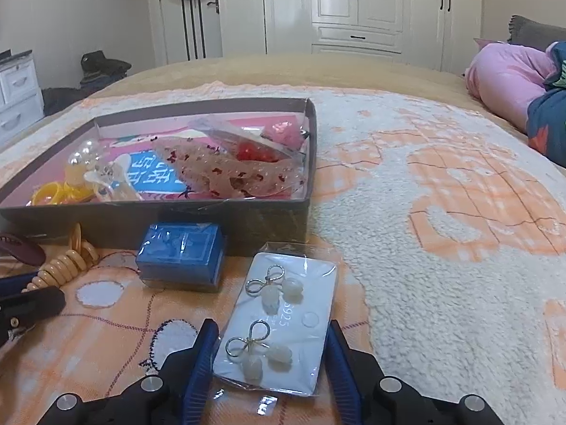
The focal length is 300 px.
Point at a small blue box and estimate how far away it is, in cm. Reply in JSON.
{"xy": [178, 254], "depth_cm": 14.0}
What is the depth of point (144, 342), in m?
0.126
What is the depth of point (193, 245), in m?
0.143
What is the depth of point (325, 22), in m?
1.885
